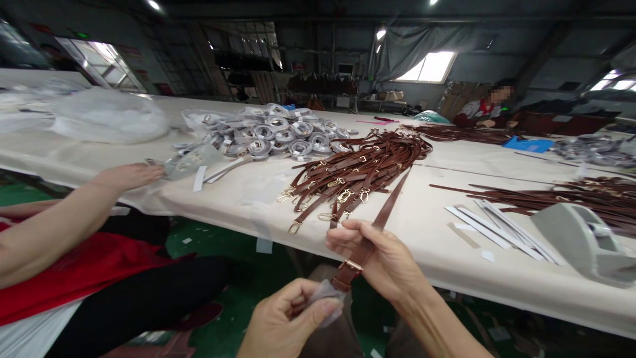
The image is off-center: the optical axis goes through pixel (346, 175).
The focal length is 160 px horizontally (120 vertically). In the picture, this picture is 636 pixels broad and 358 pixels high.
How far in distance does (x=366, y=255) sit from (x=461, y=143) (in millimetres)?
1220

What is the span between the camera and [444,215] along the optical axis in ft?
1.563

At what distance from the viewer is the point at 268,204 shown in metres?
0.472

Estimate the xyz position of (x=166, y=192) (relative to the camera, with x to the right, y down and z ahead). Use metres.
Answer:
(-0.572, 0.070, 0.508)

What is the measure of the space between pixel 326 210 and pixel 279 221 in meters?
0.133

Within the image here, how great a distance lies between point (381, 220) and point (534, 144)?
4.579 feet

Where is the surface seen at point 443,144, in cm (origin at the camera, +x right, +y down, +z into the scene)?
(62.1, -26.3, 101.3)

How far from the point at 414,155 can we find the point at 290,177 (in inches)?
23.26

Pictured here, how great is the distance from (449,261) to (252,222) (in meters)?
0.522

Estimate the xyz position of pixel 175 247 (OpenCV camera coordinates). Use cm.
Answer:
(-108.3, 60.1, 101.2)

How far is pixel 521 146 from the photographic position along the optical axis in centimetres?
102.1

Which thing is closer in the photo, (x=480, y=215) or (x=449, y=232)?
(x=449, y=232)

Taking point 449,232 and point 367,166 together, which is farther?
point 367,166

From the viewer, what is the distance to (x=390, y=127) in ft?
4.777

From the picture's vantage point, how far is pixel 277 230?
0.453 meters

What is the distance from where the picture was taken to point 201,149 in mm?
612

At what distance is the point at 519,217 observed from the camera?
48.6 cm

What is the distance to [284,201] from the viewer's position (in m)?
0.486

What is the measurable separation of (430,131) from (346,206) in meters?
1.275

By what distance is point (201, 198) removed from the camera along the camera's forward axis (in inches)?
19.60
